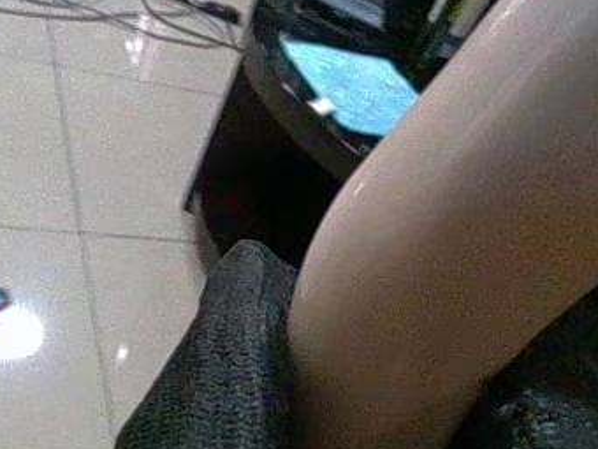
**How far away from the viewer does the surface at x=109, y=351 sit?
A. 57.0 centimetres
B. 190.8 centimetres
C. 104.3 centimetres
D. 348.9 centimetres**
C

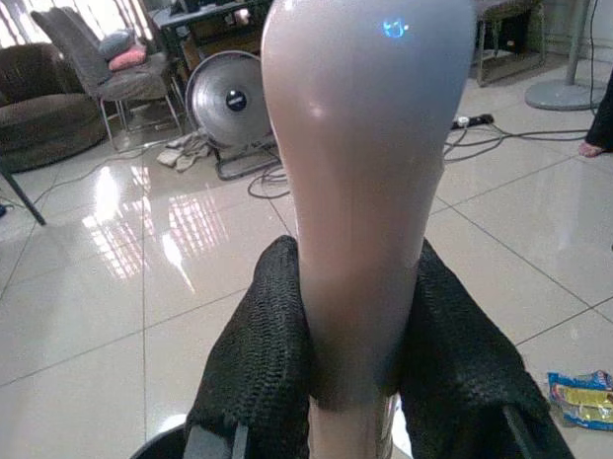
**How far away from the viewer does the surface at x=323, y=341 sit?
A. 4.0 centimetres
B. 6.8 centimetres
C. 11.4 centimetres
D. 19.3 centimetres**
B

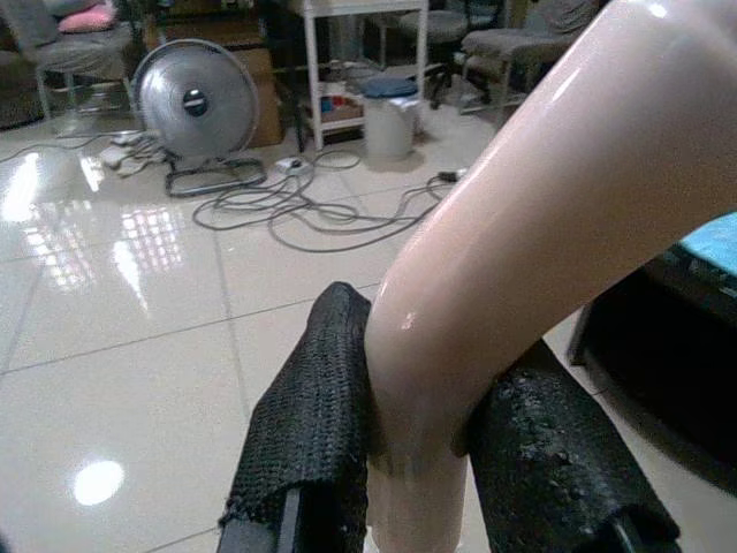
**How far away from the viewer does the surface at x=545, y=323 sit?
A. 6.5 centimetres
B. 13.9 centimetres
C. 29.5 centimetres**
A

